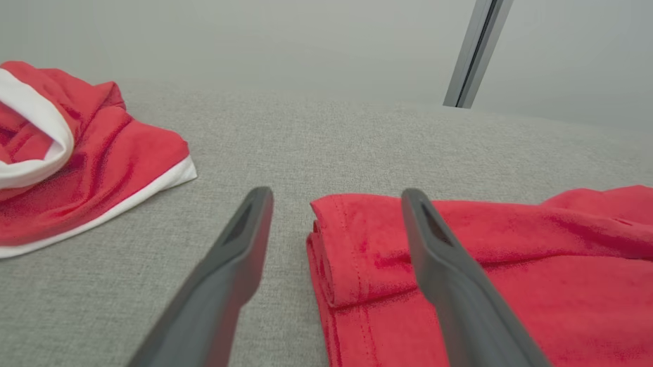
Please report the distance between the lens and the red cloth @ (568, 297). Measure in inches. 7.1 inches
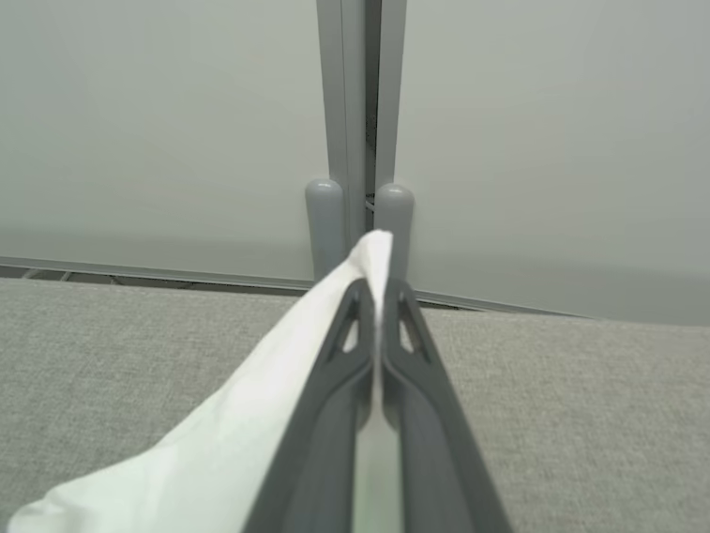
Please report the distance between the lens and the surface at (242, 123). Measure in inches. 16.8 inches
